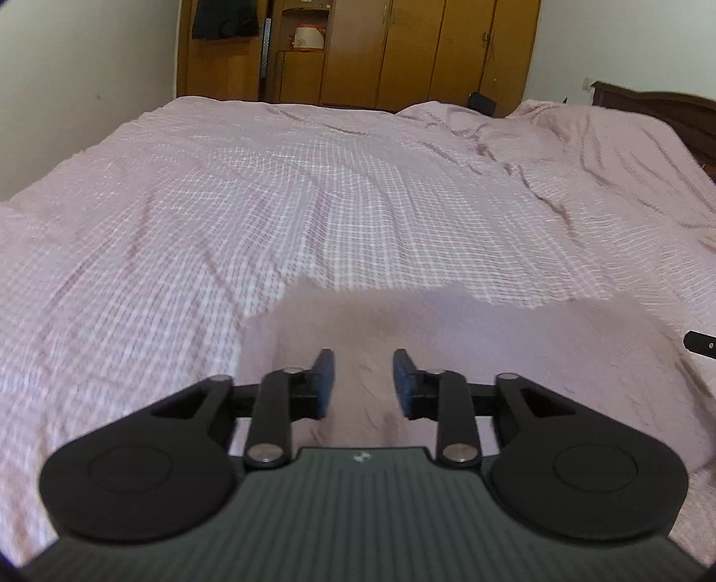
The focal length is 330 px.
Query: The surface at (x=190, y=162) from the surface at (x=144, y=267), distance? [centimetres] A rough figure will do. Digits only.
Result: 33
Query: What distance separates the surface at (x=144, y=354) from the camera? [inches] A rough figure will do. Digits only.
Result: 8
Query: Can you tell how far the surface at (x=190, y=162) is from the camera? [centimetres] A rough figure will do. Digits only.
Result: 53
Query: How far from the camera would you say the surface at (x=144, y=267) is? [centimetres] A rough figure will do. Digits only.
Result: 28
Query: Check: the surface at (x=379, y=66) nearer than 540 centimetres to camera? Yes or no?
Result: yes
